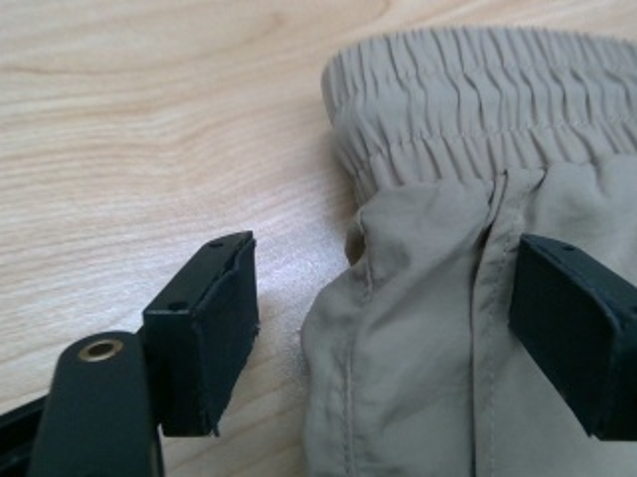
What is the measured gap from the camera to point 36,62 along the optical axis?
5.78 inches

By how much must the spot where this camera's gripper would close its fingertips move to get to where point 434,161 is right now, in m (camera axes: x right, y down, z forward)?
(0.015, -0.023, 0.003)

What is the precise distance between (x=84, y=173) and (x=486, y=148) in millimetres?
116

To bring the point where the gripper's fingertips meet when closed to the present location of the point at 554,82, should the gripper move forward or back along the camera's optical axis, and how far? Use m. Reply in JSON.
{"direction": "forward", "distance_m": 0.025}

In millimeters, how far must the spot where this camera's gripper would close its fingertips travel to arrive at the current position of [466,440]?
49

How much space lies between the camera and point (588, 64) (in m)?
0.144

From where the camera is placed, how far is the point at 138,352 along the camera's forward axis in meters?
0.065

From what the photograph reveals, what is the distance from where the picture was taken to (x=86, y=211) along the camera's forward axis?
0.404ft

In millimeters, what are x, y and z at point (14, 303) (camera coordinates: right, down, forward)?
(-76, 16, 112)

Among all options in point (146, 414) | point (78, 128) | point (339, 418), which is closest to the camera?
point (146, 414)

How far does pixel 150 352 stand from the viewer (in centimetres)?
7.0

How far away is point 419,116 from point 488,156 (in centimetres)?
2.3

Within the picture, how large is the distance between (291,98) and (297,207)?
4.1 cm

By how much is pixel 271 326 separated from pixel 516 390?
58 millimetres

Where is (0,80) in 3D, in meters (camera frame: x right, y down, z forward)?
(-0.101, -0.051, 0.143)

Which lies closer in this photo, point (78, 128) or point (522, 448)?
point (522, 448)

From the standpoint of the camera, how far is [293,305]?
0.112 m

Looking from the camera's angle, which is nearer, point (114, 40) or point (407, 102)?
point (407, 102)

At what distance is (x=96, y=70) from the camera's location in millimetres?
146

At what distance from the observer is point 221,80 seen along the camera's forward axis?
0.475 ft

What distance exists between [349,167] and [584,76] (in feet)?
0.299

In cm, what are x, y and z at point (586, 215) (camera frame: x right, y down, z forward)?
(7.1, -0.6, 11.0)

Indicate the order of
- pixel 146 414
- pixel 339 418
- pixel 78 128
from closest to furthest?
pixel 146 414 → pixel 339 418 → pixel 78 128

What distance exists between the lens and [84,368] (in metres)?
0.062

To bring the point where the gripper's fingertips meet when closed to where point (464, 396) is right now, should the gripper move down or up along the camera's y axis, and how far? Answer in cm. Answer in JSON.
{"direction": "down", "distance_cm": 3.0}

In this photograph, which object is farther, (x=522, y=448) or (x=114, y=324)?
(x=114, y=324)

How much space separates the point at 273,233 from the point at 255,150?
0.029 meters
